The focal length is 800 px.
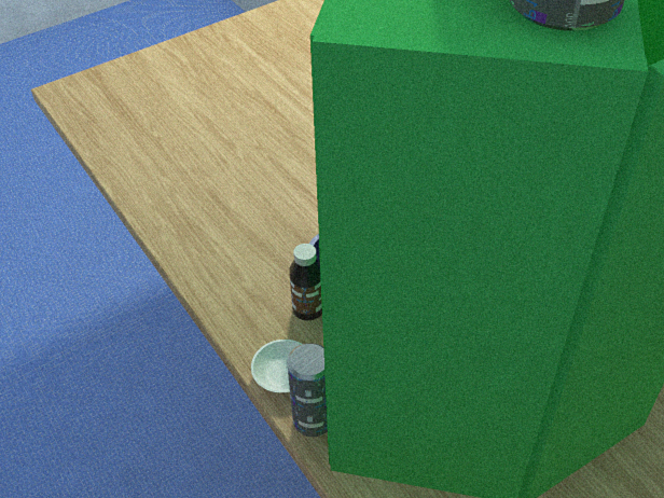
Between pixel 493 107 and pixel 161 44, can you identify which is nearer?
pixel 493 107

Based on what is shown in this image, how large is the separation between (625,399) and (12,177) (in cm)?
214.0

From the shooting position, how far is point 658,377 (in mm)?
929

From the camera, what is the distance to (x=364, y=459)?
3.134ft

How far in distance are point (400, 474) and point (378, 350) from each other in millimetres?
242

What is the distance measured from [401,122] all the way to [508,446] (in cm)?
44.2

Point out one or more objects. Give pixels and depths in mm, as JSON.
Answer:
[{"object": "can", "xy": [307, 389], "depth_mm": 941}, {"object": "bottle", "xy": [305, 284], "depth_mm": 1094}]

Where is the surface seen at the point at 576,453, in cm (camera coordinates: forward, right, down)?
(93.5, 28.2, 23.6)

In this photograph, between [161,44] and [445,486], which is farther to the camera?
[161,44]

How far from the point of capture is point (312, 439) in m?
1.02

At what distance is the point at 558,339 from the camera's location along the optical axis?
0.73m

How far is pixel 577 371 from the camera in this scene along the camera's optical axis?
0.77 metres

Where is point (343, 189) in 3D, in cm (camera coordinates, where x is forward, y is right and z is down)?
(64.6, 0.9, -4.9)

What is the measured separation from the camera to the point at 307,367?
0.94 meters

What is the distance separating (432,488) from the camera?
97.2 cm

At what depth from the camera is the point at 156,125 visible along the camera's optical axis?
58.04 inches

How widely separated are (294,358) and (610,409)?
36.1 cm
